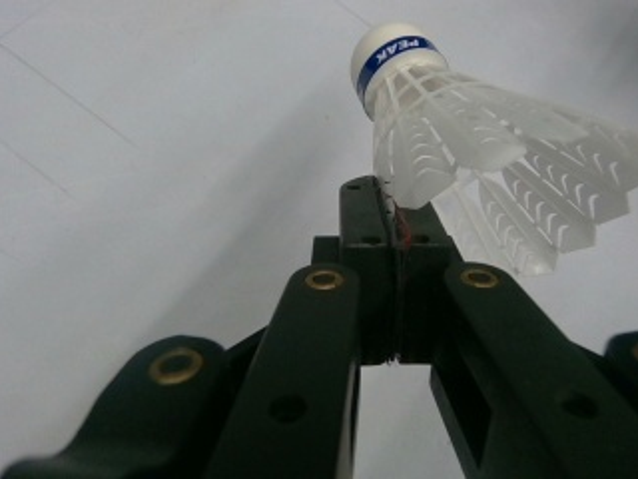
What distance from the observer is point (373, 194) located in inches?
4.16

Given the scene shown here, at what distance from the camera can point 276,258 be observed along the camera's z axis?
6.94 inches

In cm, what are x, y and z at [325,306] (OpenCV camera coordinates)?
(0.1, 1.1, 7.2)

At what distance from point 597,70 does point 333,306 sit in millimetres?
237

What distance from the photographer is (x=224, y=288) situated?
0.561ft

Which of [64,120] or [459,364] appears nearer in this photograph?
[459,364]

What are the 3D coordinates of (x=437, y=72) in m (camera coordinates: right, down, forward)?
(0.027, -0.038, 0.096)

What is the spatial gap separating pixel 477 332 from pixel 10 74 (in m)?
0.210

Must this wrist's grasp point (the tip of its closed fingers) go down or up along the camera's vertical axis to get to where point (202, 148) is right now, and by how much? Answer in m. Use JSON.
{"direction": "up", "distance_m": 0.034}

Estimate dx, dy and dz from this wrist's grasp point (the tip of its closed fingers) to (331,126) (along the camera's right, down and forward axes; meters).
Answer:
(-0.008, -0.046, 0.089)

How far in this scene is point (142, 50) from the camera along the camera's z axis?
0.646ft

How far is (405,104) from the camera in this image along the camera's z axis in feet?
0.314

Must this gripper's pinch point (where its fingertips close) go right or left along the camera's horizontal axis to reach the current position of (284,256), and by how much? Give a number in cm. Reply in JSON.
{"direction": "left", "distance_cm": 2.8}

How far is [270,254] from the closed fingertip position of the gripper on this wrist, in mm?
78

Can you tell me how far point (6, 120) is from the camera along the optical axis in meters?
0.181

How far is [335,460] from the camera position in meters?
0.046

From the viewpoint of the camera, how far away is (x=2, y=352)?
0.515 feet

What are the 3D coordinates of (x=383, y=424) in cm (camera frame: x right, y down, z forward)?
(2.5, 7.0, 16.2)

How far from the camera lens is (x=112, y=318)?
0.164 metres

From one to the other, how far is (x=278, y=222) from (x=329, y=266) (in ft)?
0.327

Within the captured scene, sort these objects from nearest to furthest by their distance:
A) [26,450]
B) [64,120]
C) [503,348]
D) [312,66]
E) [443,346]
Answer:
[503,348] → [443,346] → [26,450] → [64,120] → [312,66]

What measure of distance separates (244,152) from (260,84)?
3.5 cm

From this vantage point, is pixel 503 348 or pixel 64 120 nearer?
pixel 503 348

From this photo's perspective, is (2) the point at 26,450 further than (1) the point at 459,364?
Yes

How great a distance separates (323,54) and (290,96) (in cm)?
2.9

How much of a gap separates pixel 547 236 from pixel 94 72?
0.189 meters

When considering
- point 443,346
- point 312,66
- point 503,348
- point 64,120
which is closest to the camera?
point 503,348
